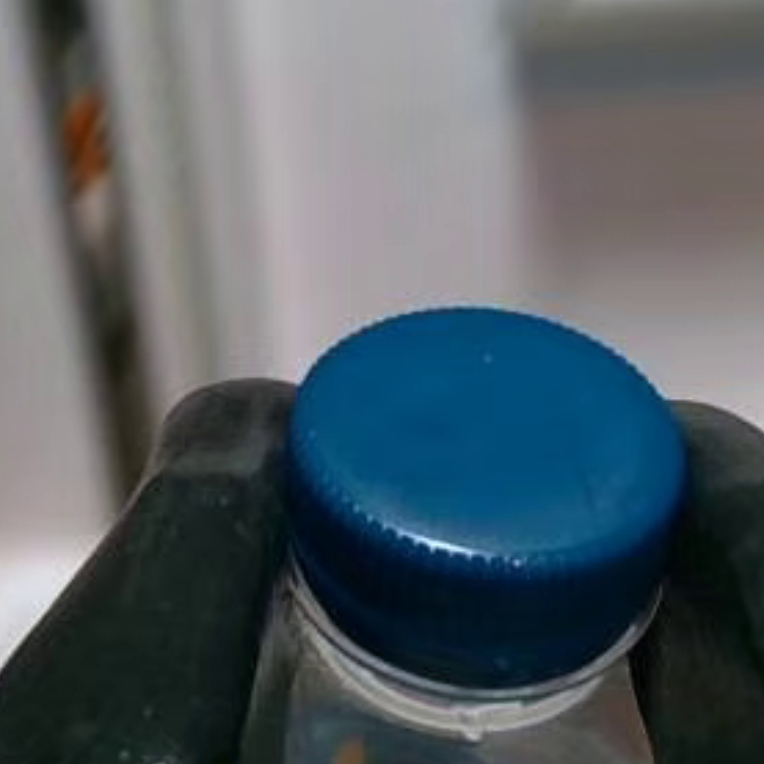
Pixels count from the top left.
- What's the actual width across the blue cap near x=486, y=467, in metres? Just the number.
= 0.026
